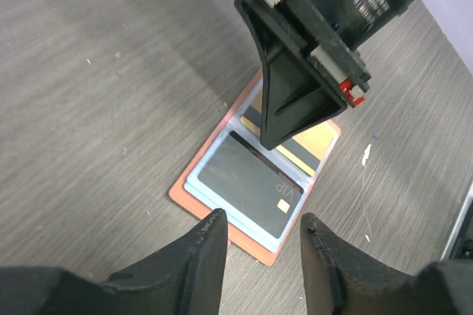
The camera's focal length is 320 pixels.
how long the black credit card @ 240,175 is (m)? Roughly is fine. 0.09 m
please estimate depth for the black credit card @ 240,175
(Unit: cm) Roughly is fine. 27 cm
